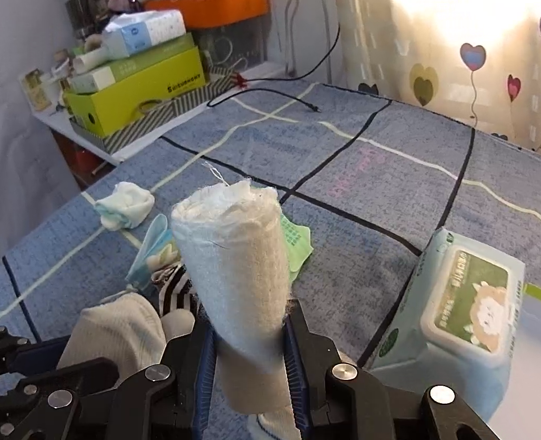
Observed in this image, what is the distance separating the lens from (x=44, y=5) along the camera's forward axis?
2.297ft

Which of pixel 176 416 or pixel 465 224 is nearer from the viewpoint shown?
pixel 176 416

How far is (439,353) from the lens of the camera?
159 mm

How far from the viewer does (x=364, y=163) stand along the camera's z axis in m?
0.405

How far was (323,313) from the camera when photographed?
26.3 cm

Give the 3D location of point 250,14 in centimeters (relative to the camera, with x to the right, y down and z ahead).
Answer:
(-3.8, -46.5, 62.7)

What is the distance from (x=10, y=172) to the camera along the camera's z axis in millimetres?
864

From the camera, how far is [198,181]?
411 millimetres

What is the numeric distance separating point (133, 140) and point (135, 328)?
0.461 metres

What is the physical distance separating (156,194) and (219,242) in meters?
0.348

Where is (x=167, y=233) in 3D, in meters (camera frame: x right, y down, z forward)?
(-0.102, 0.013, 0.310)

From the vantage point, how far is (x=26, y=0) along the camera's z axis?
0.645 meters

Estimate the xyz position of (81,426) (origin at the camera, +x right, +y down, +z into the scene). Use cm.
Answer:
(-4.4, 5.0, 5.6)

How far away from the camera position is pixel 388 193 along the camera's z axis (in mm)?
361

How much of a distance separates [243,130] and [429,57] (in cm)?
35.0

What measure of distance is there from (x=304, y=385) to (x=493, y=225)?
0.338m

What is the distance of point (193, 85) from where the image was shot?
26.05 inches

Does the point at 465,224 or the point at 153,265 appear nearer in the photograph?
the point at 153,265

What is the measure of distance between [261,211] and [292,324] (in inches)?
1.59

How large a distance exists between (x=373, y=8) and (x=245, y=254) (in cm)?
57.8

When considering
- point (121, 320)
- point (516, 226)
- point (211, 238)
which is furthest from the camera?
point (516, 226)

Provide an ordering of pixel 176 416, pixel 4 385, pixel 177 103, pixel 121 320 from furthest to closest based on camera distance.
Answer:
1. pixel 177 103
2. pixel 4 385
3. pixel 121 320
4. pixel 176 416
